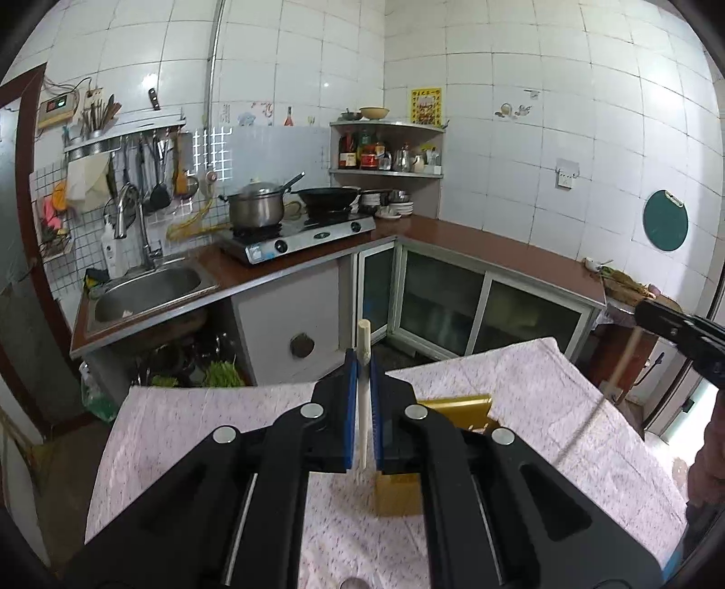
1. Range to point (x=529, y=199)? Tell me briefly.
Approximately 1.42 m.
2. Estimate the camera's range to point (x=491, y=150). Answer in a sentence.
Point (x=491, y=150) sits about 1.47 m away.
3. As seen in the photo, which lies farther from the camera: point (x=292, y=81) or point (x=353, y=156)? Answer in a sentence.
That's point (x=353, y=156).
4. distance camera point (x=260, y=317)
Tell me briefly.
Somewhere near 1.07 m.
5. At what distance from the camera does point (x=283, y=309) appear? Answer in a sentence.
The camera is 1.16 m from point (x=283, y=309).
